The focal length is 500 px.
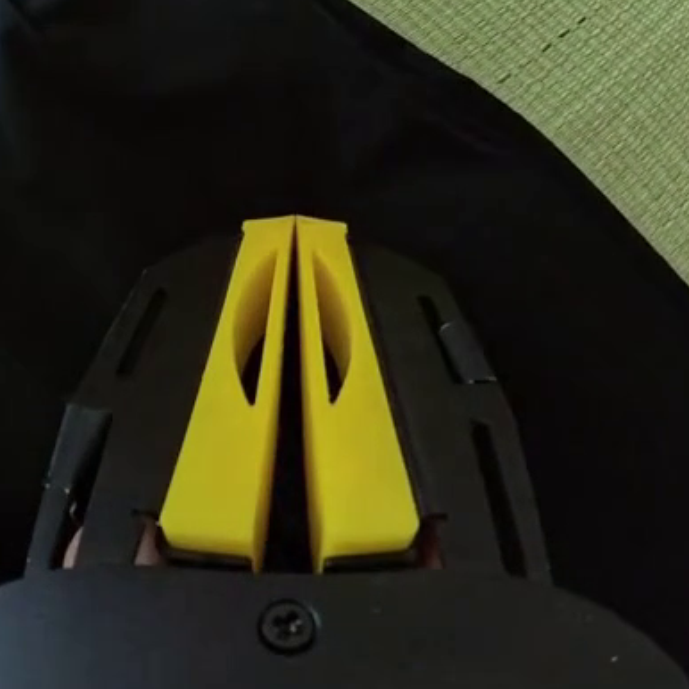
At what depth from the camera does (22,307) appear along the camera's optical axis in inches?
6.34

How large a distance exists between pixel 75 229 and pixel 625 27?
256 mm

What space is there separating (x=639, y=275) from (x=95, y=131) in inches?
8.56

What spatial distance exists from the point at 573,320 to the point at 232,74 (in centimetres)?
15.9

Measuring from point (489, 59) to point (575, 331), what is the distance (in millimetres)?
114

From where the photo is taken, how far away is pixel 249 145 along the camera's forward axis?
171 millimetres

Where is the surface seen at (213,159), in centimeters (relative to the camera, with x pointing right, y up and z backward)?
(-4.8, 6.7, -17.0)

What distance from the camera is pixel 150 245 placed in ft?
0.543

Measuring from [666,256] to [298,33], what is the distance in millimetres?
173

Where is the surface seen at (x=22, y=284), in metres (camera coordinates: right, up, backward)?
(-0.120, 0.018, -0.162)

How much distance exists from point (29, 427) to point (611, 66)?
0.274m

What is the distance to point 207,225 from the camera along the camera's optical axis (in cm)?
16.7

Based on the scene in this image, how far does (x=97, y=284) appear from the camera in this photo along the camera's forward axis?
0.537ft

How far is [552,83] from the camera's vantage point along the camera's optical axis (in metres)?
0.180

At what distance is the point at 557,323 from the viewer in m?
0.169

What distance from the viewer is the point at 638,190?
176 millimetres

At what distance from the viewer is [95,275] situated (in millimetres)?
164

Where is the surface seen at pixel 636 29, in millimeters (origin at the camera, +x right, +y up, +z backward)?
(142, 138, -182)
